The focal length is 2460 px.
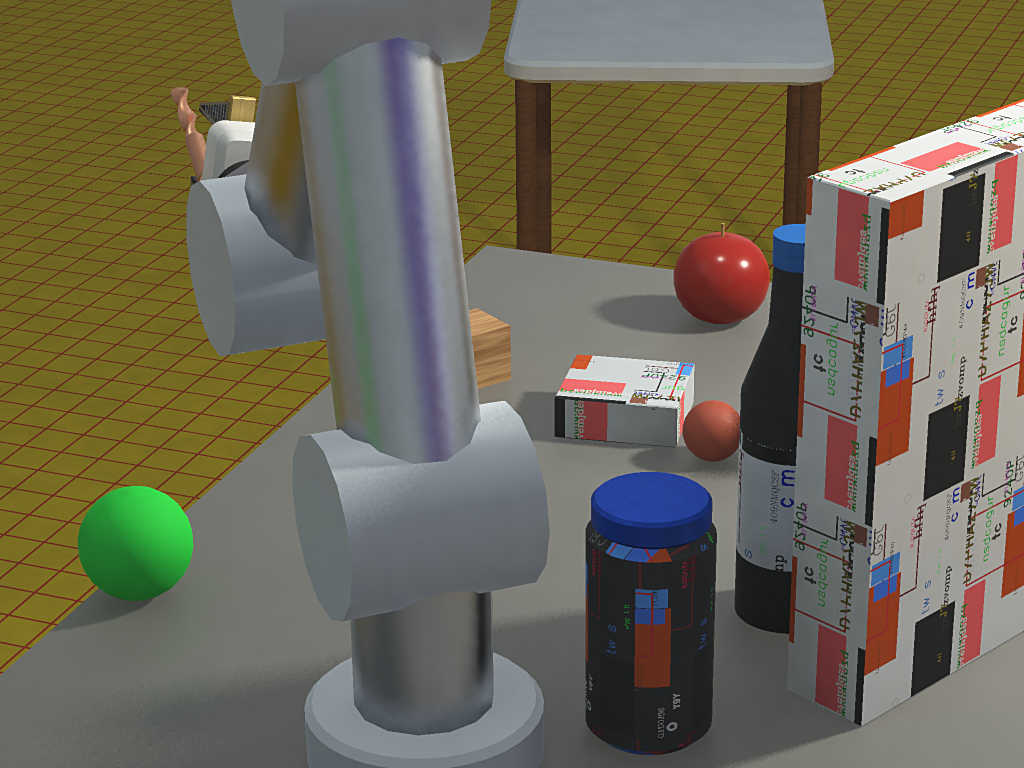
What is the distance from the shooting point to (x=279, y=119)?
3.990 ft

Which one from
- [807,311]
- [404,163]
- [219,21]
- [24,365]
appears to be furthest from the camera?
[219,21]

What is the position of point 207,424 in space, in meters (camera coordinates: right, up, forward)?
(-0.411, -0.055, 3.319)

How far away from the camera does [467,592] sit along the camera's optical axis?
3.990 feet

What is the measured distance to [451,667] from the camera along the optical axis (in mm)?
1226

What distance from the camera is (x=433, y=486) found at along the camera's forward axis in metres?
1.18

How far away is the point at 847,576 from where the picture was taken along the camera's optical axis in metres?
1.28

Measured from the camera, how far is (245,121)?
56.82 inches

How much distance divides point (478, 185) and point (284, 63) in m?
3.06

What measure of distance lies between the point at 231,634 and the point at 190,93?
3.40 metres

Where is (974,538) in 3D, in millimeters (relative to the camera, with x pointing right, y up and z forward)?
(250, -83, 1330)

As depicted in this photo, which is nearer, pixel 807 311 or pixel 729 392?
pixel 807 311

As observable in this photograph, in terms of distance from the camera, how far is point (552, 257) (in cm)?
194.7

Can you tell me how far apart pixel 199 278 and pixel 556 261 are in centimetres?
64.3

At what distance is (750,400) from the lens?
4.448 ft

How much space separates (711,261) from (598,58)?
1527 millimetres

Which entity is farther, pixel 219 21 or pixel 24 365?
pixel 219 21
